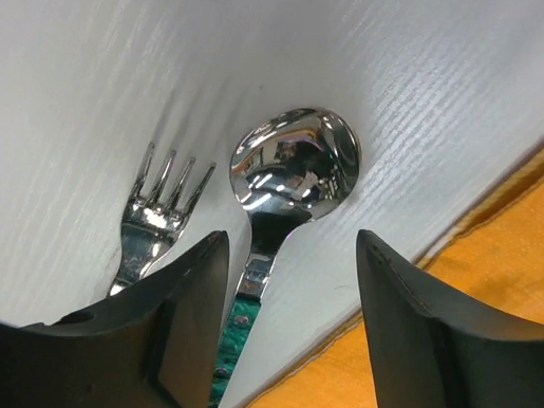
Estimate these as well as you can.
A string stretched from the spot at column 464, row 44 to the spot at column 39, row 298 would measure 0.207 metres.
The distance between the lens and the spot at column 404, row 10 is 0.114 metres.
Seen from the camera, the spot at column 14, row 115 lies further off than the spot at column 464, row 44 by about 0.024 metres.
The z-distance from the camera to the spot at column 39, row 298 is 0.199 metres.
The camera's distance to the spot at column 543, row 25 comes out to 0.114 metres.
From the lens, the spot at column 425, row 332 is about 0.072 metres away.
